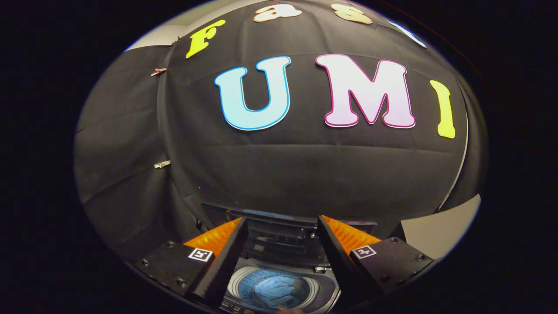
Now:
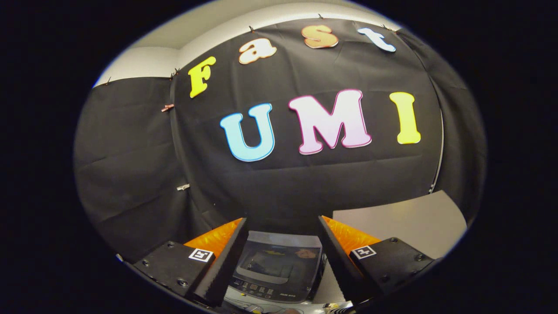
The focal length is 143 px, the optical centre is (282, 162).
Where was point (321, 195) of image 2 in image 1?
[344, 186]
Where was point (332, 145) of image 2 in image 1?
[371, 120]
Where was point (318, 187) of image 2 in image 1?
[343, 176]
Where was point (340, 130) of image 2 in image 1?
[383, 102]
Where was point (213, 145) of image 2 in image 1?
[202, 110]
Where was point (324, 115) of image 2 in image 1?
[364, 80]
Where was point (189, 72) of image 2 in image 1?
[191, 36]
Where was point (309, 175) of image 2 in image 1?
[333, 158]
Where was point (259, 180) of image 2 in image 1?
[260, 159]
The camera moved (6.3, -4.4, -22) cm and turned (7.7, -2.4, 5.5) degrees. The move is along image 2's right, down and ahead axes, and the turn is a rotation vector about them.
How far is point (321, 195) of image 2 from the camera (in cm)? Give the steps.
Match in image 1: (344, 186)
Lens distortion: too large to triangulate
Estimated depth ≈ 67.4 cm
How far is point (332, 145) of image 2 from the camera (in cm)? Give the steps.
Match in image 1: (371, 120)
Lens distortion: too large to triangulate
Estimated depth ≈ 61.1 cm
